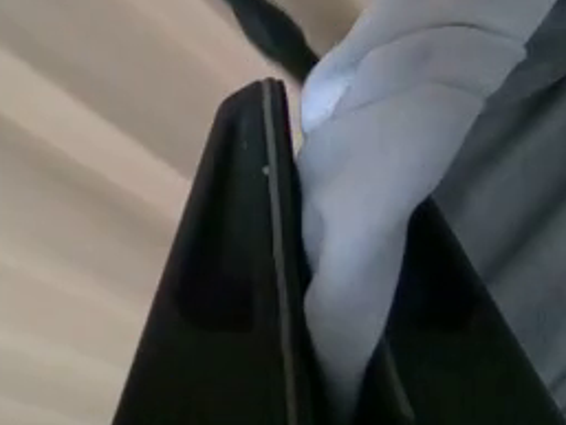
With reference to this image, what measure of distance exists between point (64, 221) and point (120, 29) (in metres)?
0.313

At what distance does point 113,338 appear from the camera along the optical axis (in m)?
1.183

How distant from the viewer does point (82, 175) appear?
0.880 metres

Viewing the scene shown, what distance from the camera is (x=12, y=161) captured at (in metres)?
0.826

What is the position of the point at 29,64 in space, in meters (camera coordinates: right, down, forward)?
(-0.264, -0.154, 0.725)

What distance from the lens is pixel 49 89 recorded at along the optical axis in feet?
2.490

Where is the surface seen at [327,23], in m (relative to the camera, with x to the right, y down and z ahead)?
(0.050, -0.211, 0.784)

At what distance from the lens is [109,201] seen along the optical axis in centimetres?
92.9

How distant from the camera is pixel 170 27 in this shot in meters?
0.741

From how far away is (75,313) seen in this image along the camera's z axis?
1.098 meters

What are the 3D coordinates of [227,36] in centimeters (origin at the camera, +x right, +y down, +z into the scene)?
(-6.0, -19.4, 77.3)

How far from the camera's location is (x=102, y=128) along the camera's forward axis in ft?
2.703

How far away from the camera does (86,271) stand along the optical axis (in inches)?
40.47
